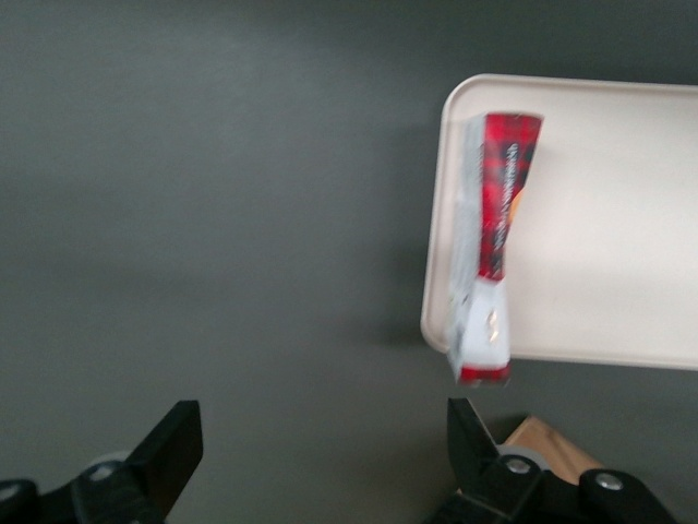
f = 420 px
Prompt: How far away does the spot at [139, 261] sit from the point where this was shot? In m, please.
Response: 0.435 meters

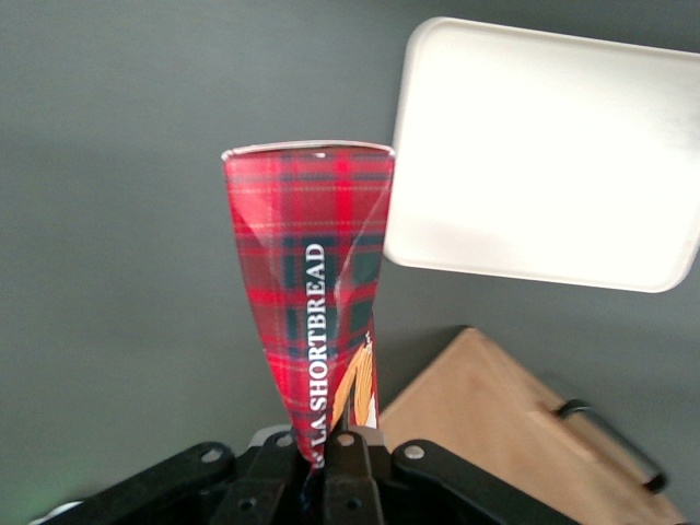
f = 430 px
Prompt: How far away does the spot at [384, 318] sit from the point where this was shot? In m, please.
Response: 0.540 meters

